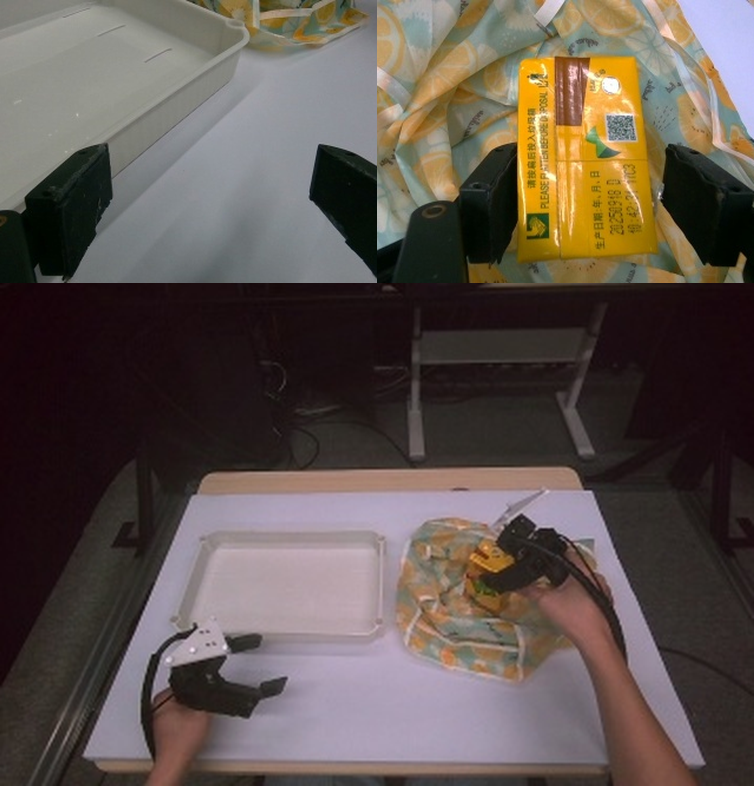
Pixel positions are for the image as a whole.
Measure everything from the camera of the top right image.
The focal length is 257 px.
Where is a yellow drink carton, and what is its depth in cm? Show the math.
Location: (583, 159)
Opposite edges: (517, 161), (647, 152)
Size in the image = √((647 - 517)² + (161 - 152)²) = 130 px
Physical size ≈ 4.3 cm
Distance = focal length × physical size / size in the image = 257 × 4.3 / 130 = 8.5 cm
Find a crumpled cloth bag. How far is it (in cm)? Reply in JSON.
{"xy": [417, 118], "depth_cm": 13.5}
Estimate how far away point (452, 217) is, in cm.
6.2
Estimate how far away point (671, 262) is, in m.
0.160
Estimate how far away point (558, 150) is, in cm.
8.4
